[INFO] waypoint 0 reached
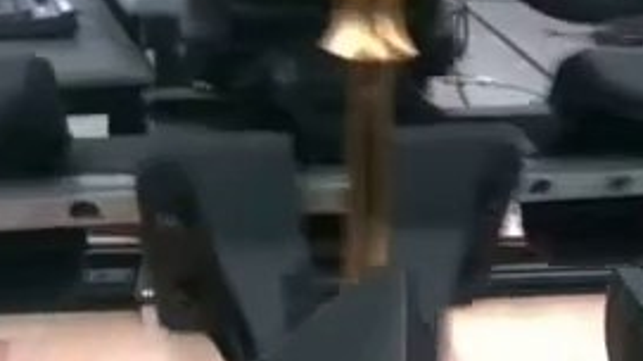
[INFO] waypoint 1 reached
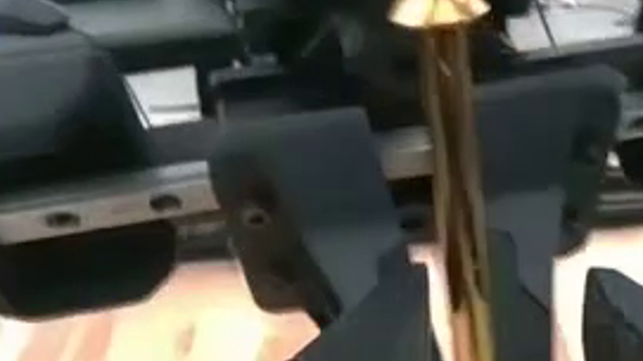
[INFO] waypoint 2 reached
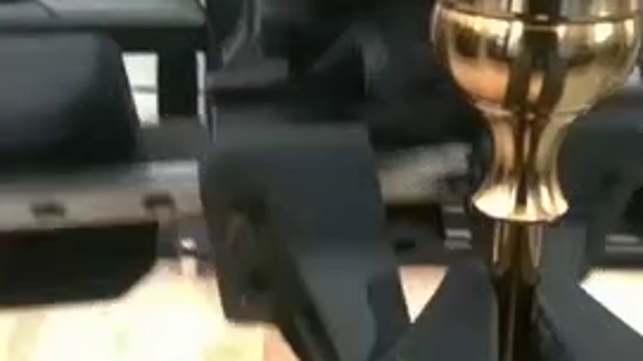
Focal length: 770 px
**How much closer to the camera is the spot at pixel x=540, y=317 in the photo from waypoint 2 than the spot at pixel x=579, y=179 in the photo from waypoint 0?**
93mm

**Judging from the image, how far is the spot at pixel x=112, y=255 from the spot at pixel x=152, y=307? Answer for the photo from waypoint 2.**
~400mm

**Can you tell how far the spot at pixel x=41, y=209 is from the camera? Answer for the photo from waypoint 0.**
~165mm

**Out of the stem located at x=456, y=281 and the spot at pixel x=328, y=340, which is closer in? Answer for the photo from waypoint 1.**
the spot at pixel x=328, y=340

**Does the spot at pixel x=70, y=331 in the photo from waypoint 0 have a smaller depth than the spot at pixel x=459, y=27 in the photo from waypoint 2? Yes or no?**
no

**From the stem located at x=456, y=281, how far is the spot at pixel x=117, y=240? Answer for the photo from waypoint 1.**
~87mm

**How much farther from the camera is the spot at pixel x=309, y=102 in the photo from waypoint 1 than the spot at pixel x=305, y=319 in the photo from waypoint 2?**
26mm

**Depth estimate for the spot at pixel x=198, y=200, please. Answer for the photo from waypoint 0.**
~145mm

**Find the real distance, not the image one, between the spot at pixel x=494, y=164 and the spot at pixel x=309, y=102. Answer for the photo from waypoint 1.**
~39mm

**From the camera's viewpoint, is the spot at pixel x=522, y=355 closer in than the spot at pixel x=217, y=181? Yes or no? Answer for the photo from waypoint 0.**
no

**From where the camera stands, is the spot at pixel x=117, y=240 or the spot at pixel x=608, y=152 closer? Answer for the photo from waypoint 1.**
the spot at pixel x=608, y=152

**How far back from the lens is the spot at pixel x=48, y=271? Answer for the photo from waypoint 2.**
~173mm

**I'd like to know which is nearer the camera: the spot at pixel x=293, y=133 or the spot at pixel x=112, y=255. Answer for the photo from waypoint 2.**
the spot at pixel x=293, y=133

